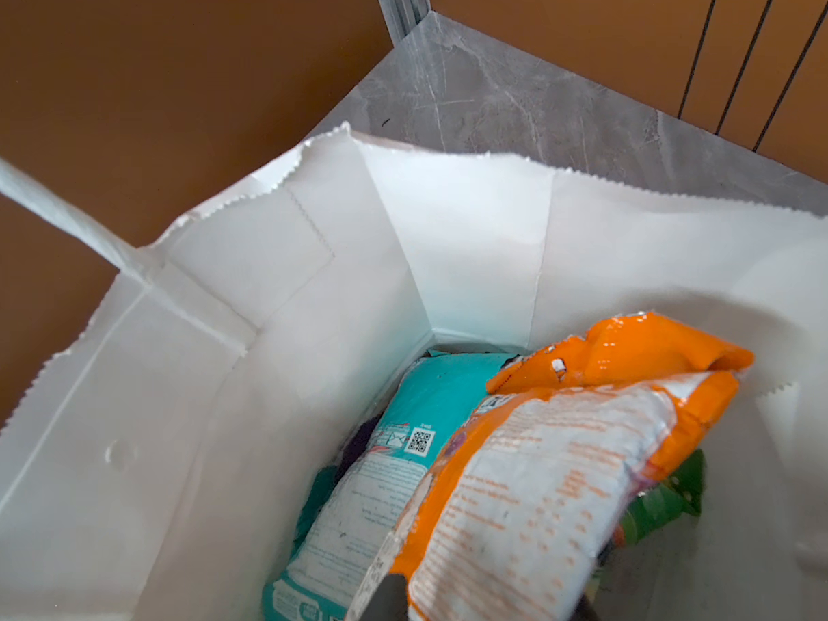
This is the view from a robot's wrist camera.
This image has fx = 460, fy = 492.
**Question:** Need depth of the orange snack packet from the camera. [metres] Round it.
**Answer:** 0.10 metres

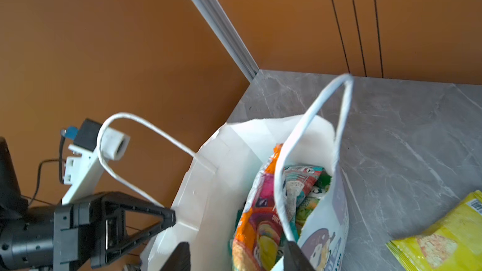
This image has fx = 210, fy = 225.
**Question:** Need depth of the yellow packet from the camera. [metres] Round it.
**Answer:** 0.26 metres

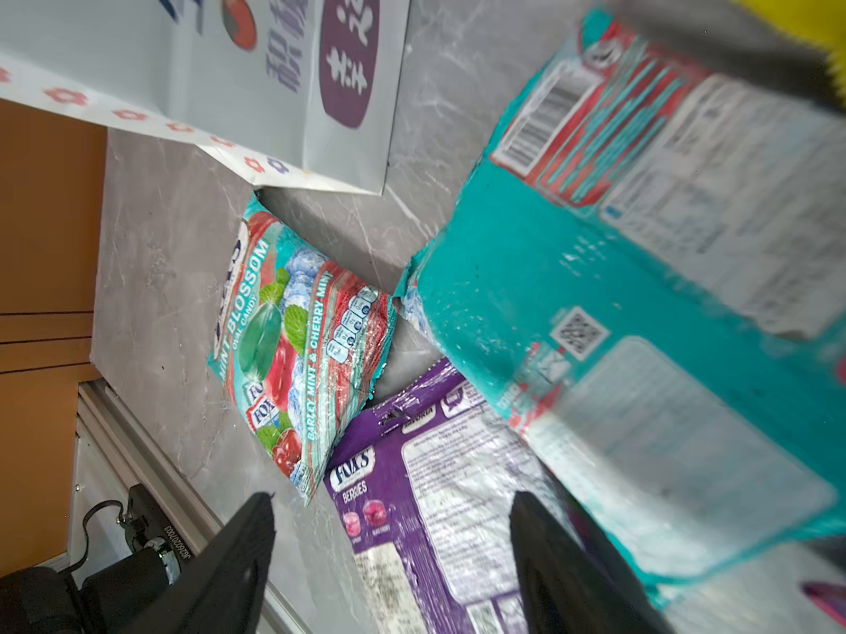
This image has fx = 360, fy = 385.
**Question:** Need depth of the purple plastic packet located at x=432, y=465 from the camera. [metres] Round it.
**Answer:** 0.16 metres

